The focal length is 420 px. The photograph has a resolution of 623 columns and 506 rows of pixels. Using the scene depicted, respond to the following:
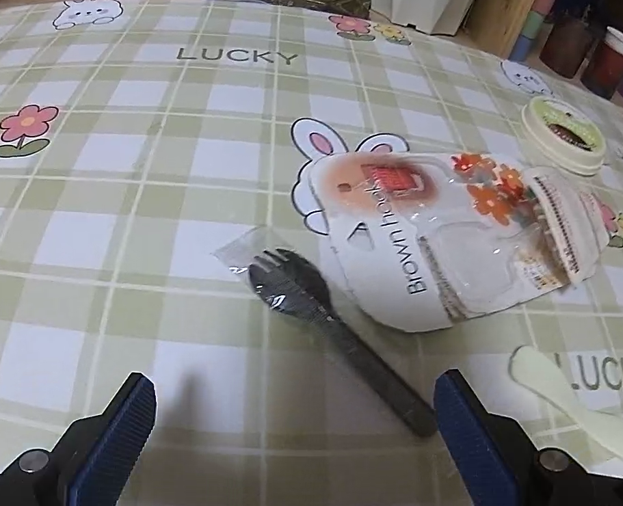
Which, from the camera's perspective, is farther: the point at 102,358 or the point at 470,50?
the point at 470,50

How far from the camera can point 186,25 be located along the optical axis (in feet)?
1.049

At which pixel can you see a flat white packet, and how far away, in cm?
[438,234], 20.8 cm

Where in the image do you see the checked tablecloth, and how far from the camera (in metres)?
[89, 190], 0.192 metres

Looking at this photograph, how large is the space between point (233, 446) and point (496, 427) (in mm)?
96

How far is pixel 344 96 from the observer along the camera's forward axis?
0.934 feet

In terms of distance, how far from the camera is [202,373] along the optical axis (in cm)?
15.0

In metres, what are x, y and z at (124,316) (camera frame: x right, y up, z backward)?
(-0.075, -0.026, -0.157)

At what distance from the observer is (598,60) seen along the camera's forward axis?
0.506m

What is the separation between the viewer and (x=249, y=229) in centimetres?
19.6

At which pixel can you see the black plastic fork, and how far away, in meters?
(336, 337), 0.170 meters

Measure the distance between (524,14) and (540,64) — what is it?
15.7 cm

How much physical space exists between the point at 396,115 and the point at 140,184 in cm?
18.0

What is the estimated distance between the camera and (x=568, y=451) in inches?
6.11

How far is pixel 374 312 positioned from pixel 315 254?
3.9 cm

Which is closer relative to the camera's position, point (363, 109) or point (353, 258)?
point (353, 258)

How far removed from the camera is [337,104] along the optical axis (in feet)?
0.904

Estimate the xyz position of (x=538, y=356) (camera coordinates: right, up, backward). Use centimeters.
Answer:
(11.3, -5.1, -18.3)

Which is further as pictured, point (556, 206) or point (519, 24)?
point (519, 24)

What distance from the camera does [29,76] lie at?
9.67 inches
